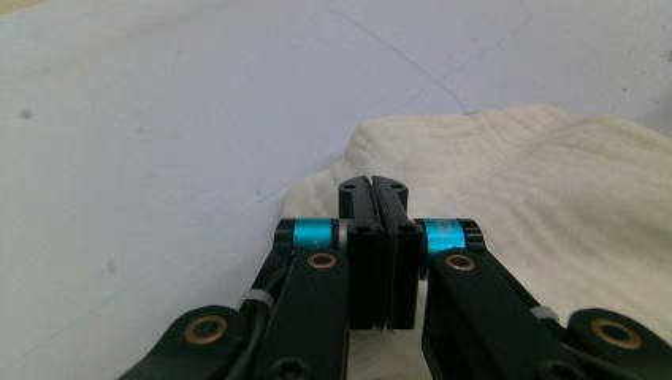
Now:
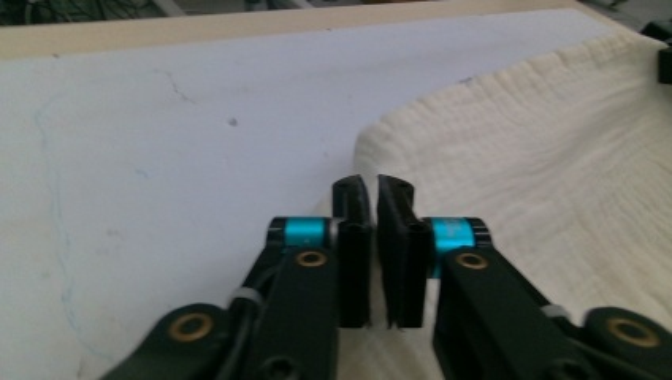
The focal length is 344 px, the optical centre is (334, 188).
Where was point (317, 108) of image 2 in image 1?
[141, 74]
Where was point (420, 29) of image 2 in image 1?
out of view
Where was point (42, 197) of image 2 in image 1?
out of view
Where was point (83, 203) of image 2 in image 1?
out of view
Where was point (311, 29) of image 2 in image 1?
out of view
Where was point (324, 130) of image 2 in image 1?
[146, 100]
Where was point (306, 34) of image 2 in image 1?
out of view
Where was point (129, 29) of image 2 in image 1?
out of view
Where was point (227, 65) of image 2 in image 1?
[27, 42]
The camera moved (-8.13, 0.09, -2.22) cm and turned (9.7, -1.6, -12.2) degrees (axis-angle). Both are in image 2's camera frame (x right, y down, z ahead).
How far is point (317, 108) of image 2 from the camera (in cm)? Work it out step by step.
In image 1: (141, 74)
Lens distortion: small
With the camera's turn undone = (141, 74) rotated by (-9.7, 1.6, 12.2) degrees = (183, 102)
Shift in x = 183 - 317 = -134 px
Pixels from centre = 183 - 334 = -151 px
Depth = (focal length * move right - pixels from centre * move ahead) / shift = (344 * (-8.13) - (-151) * (-2.22)) / (-134) = (-2796.72 - 335.22) / (-134) = -3131.94 / (-134) = 23.4 cm
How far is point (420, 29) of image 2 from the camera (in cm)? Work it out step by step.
In image 1: out of view, so can't triangulate
Depth by eye ~ 35.3 cm
